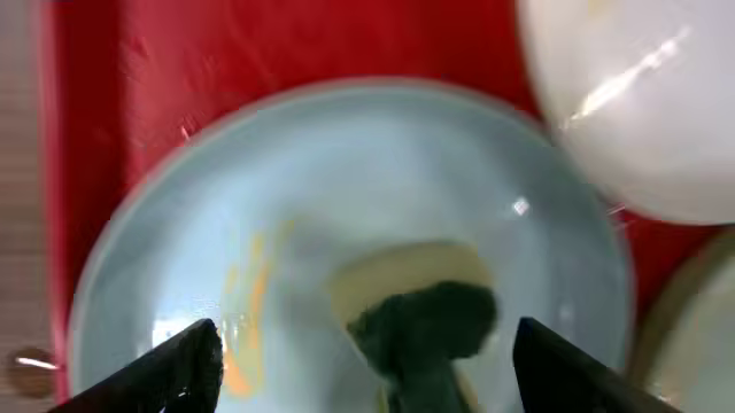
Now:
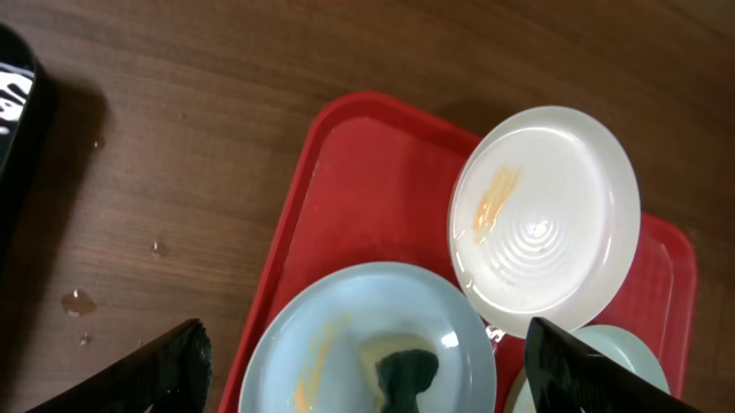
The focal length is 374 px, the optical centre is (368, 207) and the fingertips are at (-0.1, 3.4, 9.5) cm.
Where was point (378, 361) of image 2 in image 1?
[354, 321]
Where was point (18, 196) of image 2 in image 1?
out of view
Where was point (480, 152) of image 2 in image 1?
out of view
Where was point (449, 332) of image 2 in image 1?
[526, 229]
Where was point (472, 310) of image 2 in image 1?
[577, 180]
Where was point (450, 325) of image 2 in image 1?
[530, 215]
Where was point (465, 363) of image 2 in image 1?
[560, 282]
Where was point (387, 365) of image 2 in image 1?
[373, 329]
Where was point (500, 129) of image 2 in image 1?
out of view
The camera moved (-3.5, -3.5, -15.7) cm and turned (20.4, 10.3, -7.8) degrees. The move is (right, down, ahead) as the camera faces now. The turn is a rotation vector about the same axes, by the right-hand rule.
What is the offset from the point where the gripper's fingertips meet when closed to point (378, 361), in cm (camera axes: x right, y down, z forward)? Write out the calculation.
Same point in image 1: (354, 321)
Lens distortion: small
Corrected for the turn = (354, 321) rotated by (-20.4, -10.3, 7.8) degrees = (245, 490)
Shift in x = 245 - 378 = -133 px
Pixels from centre = 245 - 368 = -123 px
Depth = (focal length · move right - pixels from centre · move ahead) / shift = (374 · (-3.5) - (-123) · (-15.7)) / (-133) = (-1309 - 1931.1) / (-133) = -3240.1 / (-133) = 24.4 cm
Right of the camera = (x - centre x) · depth / focal length = (378 - 368) · 24.4 / 374 = 0.7 cm
Down from the camera = (y - centre y) · depth / focal length = (361 - 207) · 24.4 / 374 = 10.0 cm
From the fingertips = (right, down, depth) - fingertips = (0.7, 10.0, 24.4) - (-0.1, 3.4, 9.5) = (0.8, 6.6, 14.9) cm
Would the fingertips close on that exact spot? no
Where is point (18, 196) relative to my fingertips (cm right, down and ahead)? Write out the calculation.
Same point in image 1: out of view, so can't triangulate
Depth by eye ≈ 20.7 cm
Right of the camera ≈ -19.6 cm
Down from the camera ≈ -0.6 cm
From the fingertips = (right, down, depth) - fingertips = (-19.6, -0.6, 20.7) - (-0.1, 3.4, 9.5) = (-19.5, -4.0, 11.2) cm
Would the fingertips close on that exact spot? no
